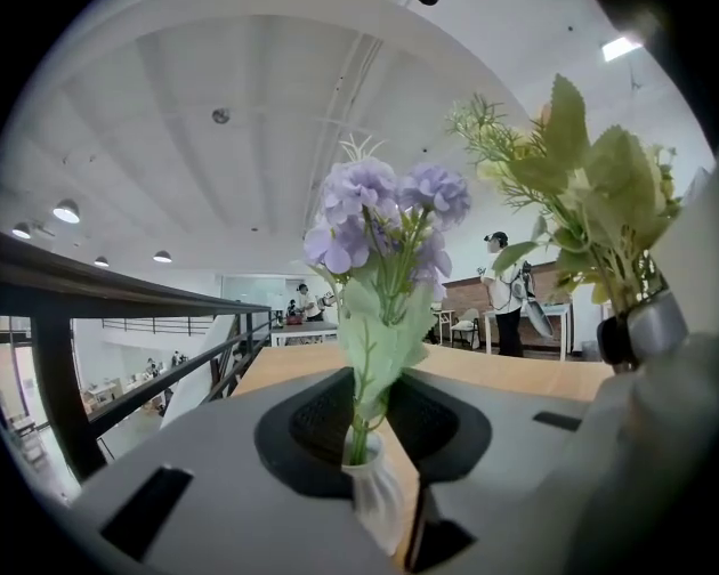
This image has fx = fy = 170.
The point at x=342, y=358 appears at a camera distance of 2.2ft.
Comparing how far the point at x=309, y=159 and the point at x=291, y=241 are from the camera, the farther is the point at x=291, y=241.
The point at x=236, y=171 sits 8.2ft from the camera.
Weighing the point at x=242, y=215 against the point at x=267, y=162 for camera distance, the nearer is the point at x=267, y=162.
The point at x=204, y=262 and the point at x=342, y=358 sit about 19.0ft from each other.
